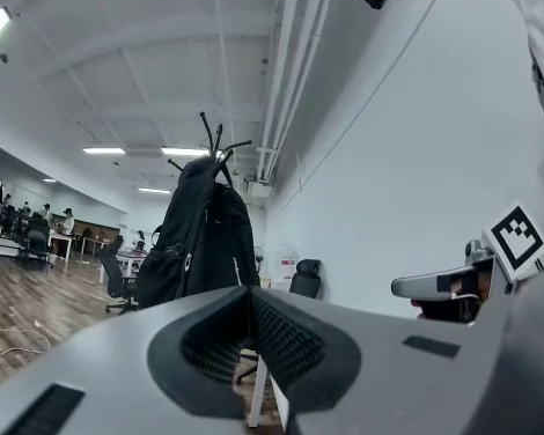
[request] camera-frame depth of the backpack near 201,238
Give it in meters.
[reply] 0.44 metres
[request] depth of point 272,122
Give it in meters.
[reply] 2.03 metres
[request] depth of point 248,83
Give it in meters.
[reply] 2.34 metres
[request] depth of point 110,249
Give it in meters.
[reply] 2.03 metres
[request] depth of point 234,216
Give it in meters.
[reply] 0.57 metres
